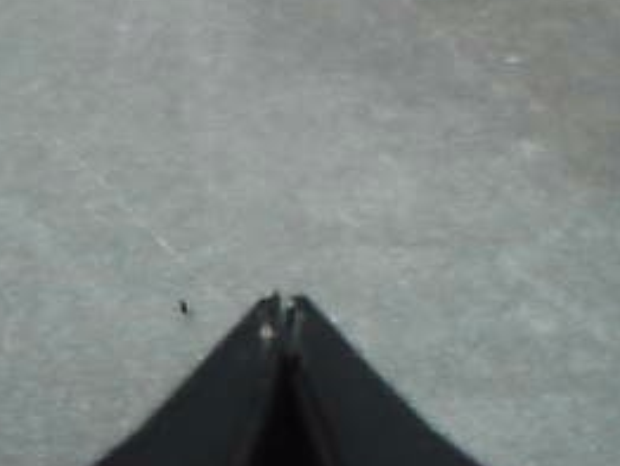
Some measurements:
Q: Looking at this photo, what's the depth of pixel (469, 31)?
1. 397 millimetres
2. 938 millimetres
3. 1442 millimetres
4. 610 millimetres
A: 1.
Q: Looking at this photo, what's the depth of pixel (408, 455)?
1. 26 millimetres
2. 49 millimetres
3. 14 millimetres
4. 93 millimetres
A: 4.
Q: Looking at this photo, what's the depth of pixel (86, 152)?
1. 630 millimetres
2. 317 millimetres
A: 2.
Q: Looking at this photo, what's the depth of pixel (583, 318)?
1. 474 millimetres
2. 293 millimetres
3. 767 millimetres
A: 2.
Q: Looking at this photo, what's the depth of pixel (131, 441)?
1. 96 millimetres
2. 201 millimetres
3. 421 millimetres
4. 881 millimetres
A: 1.
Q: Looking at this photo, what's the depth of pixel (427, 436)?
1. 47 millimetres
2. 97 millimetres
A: 2.
